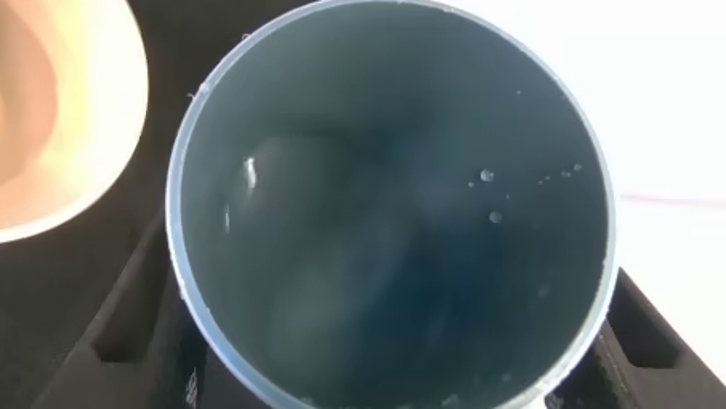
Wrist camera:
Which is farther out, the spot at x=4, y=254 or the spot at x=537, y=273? spot at x=4, y=254
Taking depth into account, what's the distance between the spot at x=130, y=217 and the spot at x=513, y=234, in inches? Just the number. 7.7
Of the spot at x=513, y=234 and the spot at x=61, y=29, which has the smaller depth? spot at x=513, y=234
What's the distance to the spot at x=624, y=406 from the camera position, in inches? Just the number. 3.0
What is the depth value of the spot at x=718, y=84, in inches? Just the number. 13.4
